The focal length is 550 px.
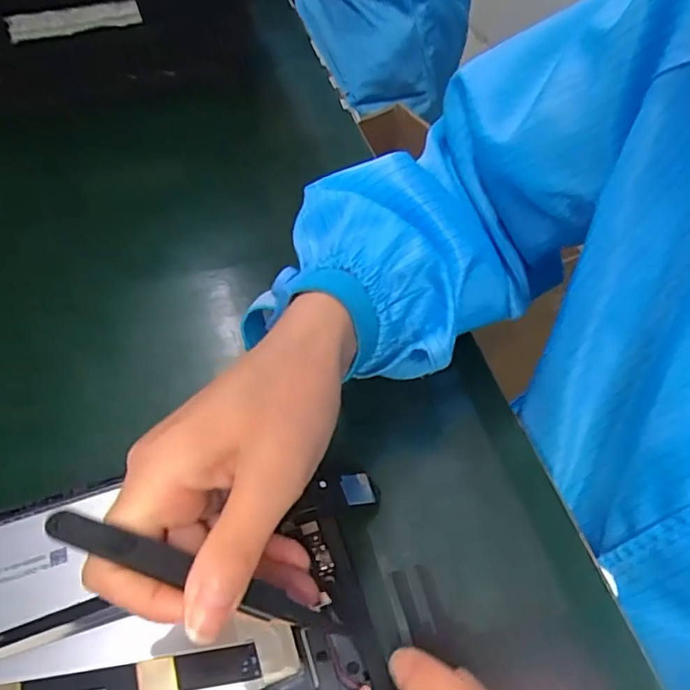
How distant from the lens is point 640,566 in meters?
0.26

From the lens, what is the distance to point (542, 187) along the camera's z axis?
0.27m

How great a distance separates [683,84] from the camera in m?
0.22

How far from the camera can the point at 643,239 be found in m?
0.24

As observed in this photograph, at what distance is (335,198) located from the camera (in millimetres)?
280

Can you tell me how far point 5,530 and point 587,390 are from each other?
29.3 centimetres

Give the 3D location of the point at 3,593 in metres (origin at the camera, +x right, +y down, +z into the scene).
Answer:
(-0.155, 0.113, 0.252)

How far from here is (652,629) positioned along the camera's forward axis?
263 millimetres

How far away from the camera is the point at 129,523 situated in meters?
0.18

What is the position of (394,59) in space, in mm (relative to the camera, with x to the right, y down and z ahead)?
(77, -441, 857)

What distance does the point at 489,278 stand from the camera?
0.962 feet

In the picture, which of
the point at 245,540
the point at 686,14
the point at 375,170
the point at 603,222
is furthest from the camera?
the point at 375,170

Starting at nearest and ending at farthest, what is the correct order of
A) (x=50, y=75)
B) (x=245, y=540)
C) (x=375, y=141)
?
(x=245, y=540)
(x=50, y=75)
(x=375, y=141)

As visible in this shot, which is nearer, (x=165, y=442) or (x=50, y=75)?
(x=165, y=442)

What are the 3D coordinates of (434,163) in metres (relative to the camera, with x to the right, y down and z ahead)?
(0.050, -0.101, 0.308)

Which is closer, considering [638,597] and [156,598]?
[156,598]

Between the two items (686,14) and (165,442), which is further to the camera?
(686,14)

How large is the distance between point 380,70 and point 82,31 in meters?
0.48

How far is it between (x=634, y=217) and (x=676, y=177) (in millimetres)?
21

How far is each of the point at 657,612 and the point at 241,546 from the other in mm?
204

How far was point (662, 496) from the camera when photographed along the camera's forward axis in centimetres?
24.3

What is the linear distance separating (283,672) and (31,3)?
0.60 meters

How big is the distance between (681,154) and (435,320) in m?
0.12
